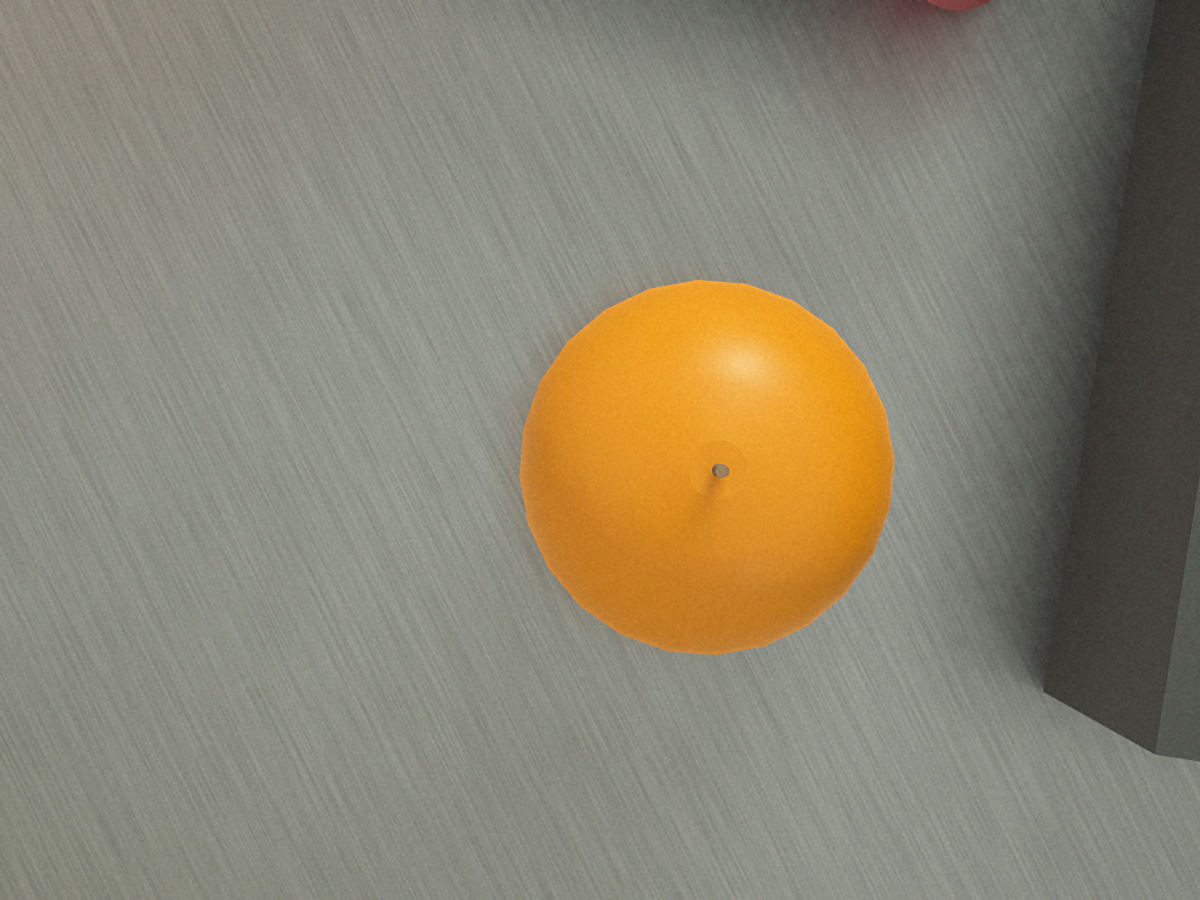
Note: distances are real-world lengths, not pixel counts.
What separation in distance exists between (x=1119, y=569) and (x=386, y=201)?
7.29 inches

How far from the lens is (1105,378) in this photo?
14.34 inches

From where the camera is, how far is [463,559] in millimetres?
373

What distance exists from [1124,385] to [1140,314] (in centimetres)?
1.6

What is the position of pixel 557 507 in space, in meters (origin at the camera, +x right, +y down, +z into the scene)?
(-0.008, 0.011, 0.314)

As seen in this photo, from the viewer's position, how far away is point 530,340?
37.3 cm

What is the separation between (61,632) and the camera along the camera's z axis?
0.373m

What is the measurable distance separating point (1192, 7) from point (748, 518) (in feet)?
0.511

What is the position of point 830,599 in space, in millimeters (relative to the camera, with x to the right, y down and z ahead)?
(47, 30, 321)

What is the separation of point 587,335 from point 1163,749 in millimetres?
138

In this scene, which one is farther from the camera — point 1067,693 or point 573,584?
point 1067,693

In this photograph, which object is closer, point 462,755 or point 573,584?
point 573,584

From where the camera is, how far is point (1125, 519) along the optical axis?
13.20 inches

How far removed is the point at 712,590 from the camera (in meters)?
0.306

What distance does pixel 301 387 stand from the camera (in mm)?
373

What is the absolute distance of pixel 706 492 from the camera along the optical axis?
0.300 meters

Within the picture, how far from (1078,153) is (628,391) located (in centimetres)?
14.0

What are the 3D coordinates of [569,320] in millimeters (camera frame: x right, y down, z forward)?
(-7, -31, 373)

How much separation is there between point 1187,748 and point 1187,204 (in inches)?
4.42

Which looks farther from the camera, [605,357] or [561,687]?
[561,687]

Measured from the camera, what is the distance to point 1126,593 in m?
0.327
